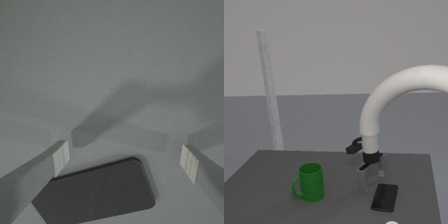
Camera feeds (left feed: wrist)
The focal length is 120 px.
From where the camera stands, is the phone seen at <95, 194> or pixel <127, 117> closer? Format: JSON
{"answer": "pixel <127, 117>"}
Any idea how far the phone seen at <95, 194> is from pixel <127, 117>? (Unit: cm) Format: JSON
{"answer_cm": 9.7}
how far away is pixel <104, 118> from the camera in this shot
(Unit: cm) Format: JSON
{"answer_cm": 12.3}
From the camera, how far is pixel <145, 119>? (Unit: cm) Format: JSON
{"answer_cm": 11.8}
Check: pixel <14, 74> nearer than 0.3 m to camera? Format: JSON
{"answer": true}
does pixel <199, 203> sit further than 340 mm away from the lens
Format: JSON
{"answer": false}
